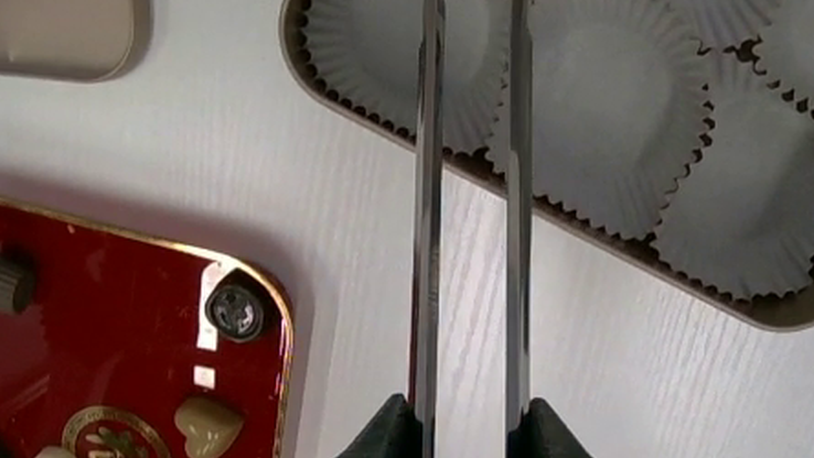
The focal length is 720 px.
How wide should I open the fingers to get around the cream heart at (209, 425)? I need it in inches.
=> The cream heart at (209, 425): about 1.1 inches.
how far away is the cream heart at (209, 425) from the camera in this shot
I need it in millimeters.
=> It's about 305 millimeters away.
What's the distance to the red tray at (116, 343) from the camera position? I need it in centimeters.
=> Estimated at 30.6 centimeters.
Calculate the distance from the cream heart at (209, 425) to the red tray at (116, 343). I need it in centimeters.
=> 5.4 centimeters or so.
